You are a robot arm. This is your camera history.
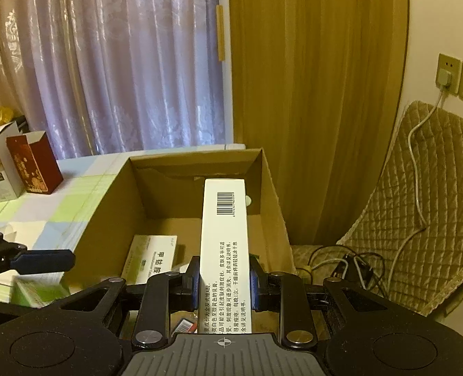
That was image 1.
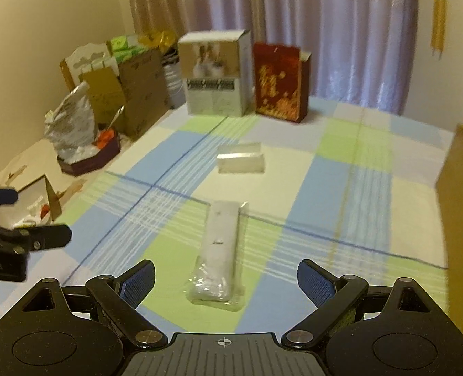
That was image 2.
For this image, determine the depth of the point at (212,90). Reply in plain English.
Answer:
The camera sees the point at (212,90) at a depth of 0.531 metres.
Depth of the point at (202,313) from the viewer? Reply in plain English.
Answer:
The scene depth at the point at (202,313) is 0.240 metres.
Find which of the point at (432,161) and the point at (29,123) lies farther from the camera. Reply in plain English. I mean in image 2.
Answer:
Of the two, the point at (432,161) and the point at (29,123), the farther is the point at (29,123).
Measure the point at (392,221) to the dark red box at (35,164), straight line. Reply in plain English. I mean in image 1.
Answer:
The direct distance between the point at (392,221) and the dark red box at (35,164) works out to 0.912 metres.
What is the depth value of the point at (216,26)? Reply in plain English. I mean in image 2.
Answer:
The z-distance from the camera to the point at (216,26) is 1.339 metres.
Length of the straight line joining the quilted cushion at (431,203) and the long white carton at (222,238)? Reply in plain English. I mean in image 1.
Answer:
Measured point to point, the quilted cushion at (431,203) and the long white carton at (222,238) are 0.559 metres apart.
